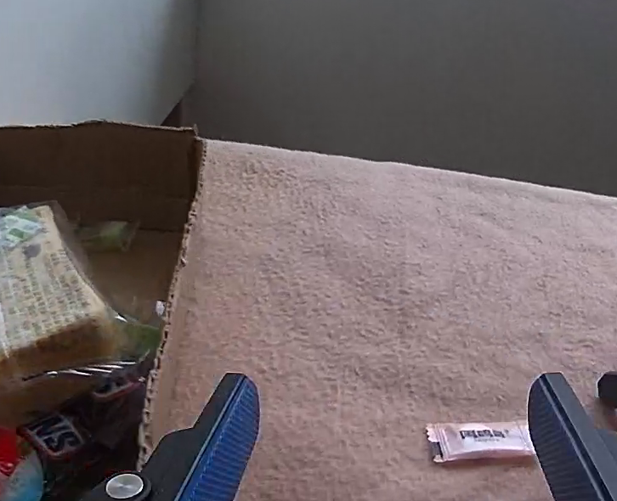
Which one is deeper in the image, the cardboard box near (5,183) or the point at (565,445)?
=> The cardboard box near (5,183)
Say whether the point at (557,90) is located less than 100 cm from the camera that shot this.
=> Yes
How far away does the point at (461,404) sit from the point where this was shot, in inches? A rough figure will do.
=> 9 in
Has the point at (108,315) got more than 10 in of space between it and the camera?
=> No
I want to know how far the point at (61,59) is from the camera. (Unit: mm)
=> 389 mm
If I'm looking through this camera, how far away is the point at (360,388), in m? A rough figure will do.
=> 0.23 m
